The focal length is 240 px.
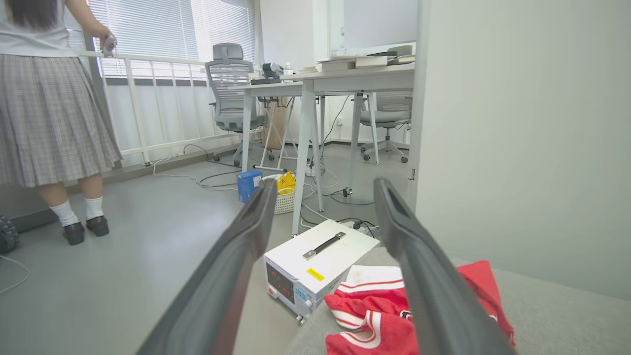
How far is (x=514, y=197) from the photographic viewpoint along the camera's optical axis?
56.2 centimetres

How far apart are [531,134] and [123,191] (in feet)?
8.416

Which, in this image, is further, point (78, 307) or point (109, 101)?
point (109, 101)

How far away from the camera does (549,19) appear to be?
44.2 cm

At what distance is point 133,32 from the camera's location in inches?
81.27

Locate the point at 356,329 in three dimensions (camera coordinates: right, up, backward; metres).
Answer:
(0.055, -0.211, -0.311)

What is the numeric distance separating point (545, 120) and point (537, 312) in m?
0.394

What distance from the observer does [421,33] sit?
23.04 inches

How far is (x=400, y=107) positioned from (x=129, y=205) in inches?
100.85

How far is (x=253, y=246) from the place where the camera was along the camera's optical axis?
77 millimetres

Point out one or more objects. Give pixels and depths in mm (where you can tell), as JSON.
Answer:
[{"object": "garment", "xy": [367, 308]}, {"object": "instrument case", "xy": [321, 256], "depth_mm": 795}, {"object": "basket", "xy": [285, 200], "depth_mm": 1442}, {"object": "desk", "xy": [345, 76], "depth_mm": 874}, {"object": "pleated skirt", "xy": [49, 113], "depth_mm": 944}, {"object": "office chair", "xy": [228, 83], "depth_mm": 2276}]

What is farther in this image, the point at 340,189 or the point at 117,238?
the point at 340,189

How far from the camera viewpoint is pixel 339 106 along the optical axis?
3.041 m

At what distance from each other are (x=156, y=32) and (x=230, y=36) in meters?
0.853

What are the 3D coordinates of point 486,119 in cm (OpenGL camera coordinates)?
(40.3, 11.7, -55.5)

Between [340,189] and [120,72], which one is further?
[120,72]

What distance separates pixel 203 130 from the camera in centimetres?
287.1

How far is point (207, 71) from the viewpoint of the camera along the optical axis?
223.2 cm
